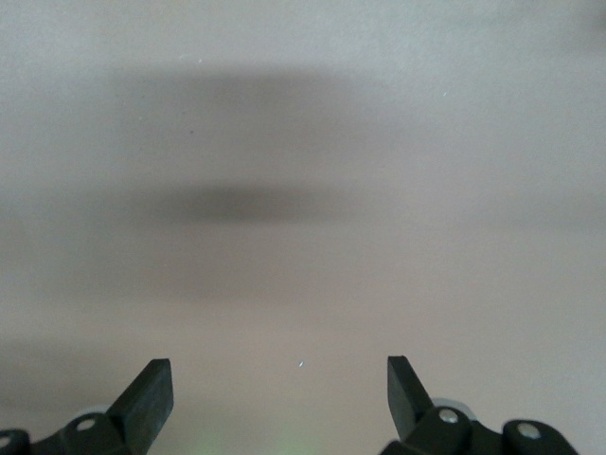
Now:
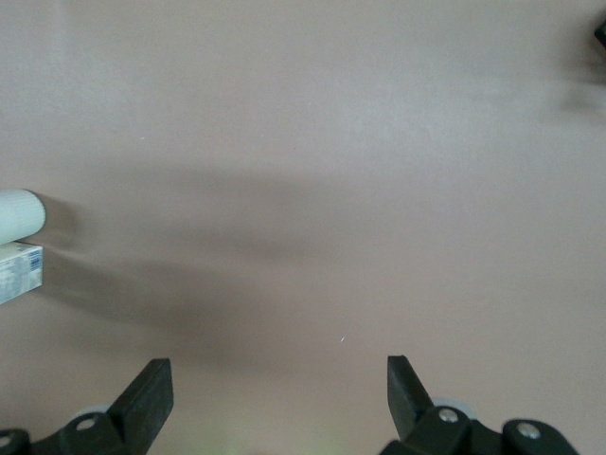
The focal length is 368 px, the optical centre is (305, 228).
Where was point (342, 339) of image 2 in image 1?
[297, 370]
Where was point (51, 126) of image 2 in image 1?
out of view
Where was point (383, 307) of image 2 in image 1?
[345, 332]
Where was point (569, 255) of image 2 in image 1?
[594, 250]
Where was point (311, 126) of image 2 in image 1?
[204, 102]
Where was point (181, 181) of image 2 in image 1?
[41, 199]
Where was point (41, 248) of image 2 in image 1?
out of view
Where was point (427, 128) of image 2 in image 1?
[382, 87]
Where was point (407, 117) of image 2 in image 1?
[349, 72]
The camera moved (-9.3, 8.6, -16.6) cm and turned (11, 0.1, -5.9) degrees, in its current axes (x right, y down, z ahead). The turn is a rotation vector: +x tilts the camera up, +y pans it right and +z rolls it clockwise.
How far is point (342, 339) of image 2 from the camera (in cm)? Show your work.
Match in image 1: (297, 370)
Lens distortion: small
Without the rotation = (297, 370) rotated by (-11, -0.1, 5.9) degrees = (276, 457)
Disparity in y = 457 - 339 = 118 px
Pixels from centre = 457 - 228 = 229 px
Depth = (focal length × move down - pixels from centre × move ahead) / disparity = (368 × 8.6 - 229 × (-16.6)) / 118 = (3164.8 - (-3801.4)) / 118 = 6966.2 / 118 = 59.0 cm
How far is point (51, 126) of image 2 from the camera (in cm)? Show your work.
Match in image 1: out of view, so can't triangulate
Estimated depth ≈ 55.1 cm
